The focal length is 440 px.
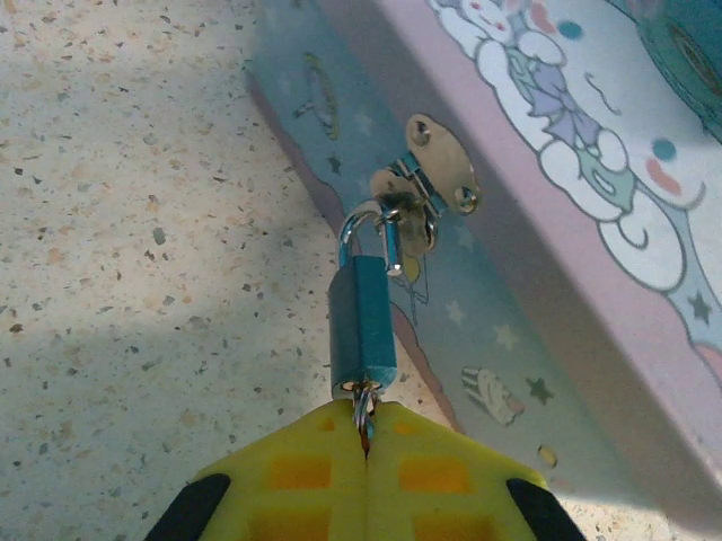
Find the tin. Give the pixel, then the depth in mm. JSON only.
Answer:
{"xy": [587, 271], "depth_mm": 74}

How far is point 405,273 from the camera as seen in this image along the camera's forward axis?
121mm

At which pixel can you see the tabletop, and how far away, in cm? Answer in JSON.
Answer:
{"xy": [113, 248], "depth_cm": 12.3}

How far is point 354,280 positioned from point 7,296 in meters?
0.091

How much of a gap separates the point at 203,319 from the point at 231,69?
0.094 m

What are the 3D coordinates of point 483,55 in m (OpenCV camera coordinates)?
(0.024, -0.042, 0.086)

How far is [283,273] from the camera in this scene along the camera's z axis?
13.6cm

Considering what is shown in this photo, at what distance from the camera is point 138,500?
10.4cm

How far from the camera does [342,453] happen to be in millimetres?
70

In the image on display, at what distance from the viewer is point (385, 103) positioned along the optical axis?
0.097 meters

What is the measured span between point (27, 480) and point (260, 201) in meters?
0.093

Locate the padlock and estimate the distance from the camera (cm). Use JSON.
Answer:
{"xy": [363, 321], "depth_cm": 8.8}

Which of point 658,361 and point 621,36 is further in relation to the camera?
point 621,36

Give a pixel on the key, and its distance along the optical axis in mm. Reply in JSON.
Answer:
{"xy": [363, 409], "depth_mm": 84}

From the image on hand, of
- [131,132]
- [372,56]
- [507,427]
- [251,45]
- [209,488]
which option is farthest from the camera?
[251,45]

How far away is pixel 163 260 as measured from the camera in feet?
0.413

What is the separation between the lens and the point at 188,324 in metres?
0.122

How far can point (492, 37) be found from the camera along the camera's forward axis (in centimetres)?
8.9

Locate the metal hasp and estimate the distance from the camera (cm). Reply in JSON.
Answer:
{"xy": [434, 185], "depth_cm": 9.0}

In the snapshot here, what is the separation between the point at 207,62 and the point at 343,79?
7.4 cm

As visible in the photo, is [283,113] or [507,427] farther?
[283,113]

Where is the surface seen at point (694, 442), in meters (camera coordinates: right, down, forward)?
(0.051, 0.027, 0.067)
